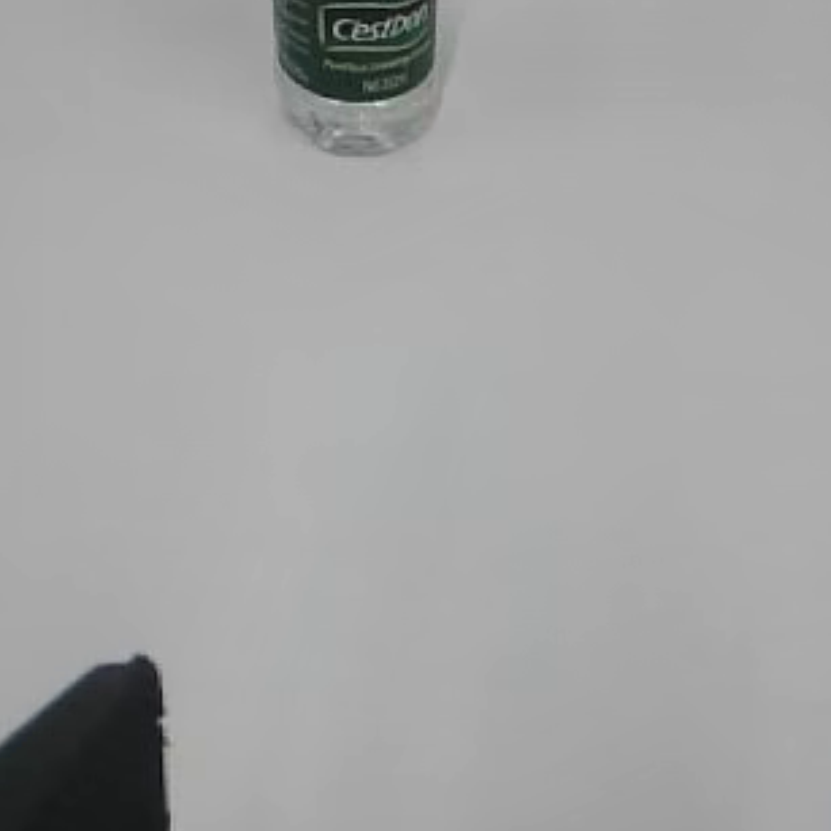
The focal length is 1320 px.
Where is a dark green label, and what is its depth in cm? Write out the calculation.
Pixel: (355, 28)
Edges: (277, 17), (434, 23)
Size in the image = sqrt((434 - 277)^2 + (23 - 17)^2) = 157 px
Actual size: about 5.3 cm
Depth = focal length * actual size / size in the image = 1320 * 5.3 / 157 = 44.6 cm
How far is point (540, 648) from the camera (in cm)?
37.4
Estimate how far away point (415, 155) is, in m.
0.492
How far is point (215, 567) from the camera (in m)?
0.381
